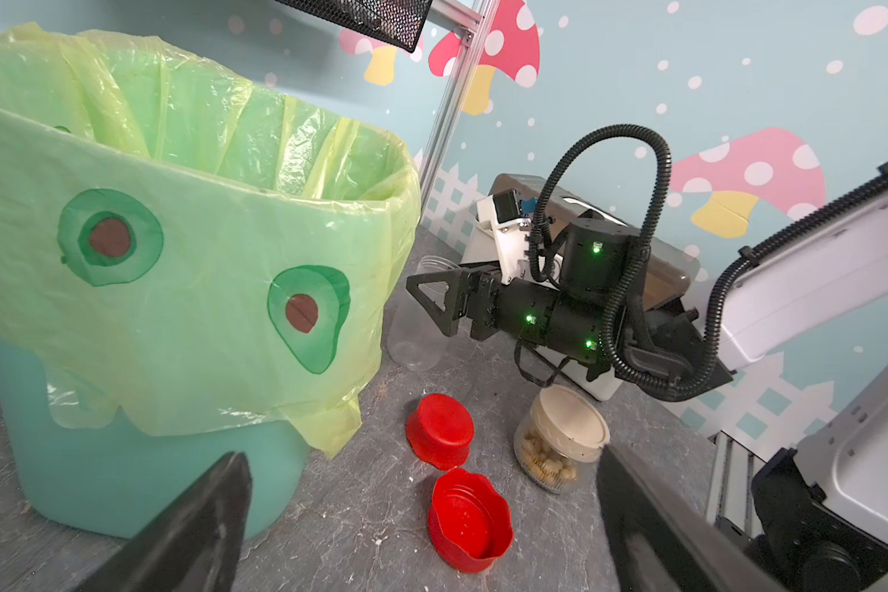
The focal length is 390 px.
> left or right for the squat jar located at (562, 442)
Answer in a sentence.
To grasp the squat jar located at (562, 442), the jaws have to slide right.
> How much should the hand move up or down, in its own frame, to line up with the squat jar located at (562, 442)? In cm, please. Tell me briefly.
It's 24.4 centimetres down.
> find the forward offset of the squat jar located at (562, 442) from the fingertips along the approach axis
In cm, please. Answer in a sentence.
Projected onto the approach axis, the distance from the fingertips to the squat jar located at (562, 442) comes to 20.6 centimetres.
